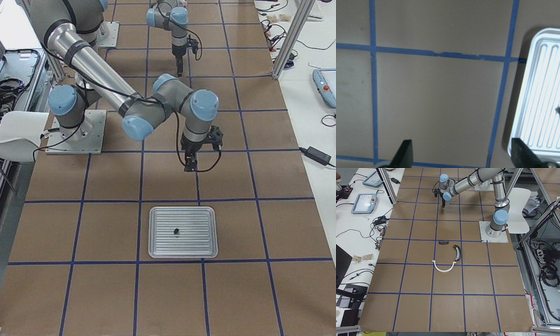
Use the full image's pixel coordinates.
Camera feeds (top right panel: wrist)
Given the gripper's current pointing direction, how far ahead of the fingertips is the tray located at [539, 105]?
[1] 8.9 inches
[2] 13.3 inches
[3] 6.0 inches
[4] 4.0 inches
[3] 6.0 inches
To line the hand up with the tray located at [539, 105], how far left or right, and how far up or down?
[1] 6.3 inches to the right, then 0.0 inches up
[2] 6.3 inches to the left, then 0.0 inches up
[1] 6.3 inches to the right, then 0.0 inches up
